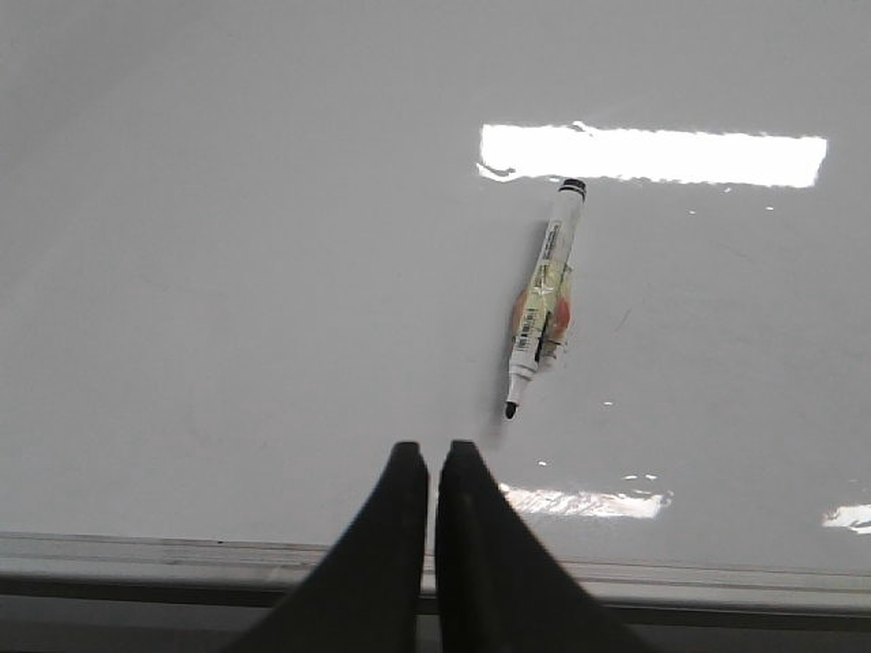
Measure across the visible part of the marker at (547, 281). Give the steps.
Physical size ≈ 13.3 cm
Endpoints: (507, 416), (578, 180)
Size in the image = √((578 − 507)² + (416 − 180)²) = 246 px
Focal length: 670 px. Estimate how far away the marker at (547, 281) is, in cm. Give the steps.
Distance from the camera = focal length × physical size / size in the image = 670 × 13.3 / 246 = 36.2 cm
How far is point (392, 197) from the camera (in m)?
0.390
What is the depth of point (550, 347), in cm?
35.6
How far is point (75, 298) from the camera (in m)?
0.356
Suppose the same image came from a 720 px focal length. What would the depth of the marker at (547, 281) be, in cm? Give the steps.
Distance from the camera = focal length × physical size / size in the image = 720 × 13.3 / 246 = 38.9 cm
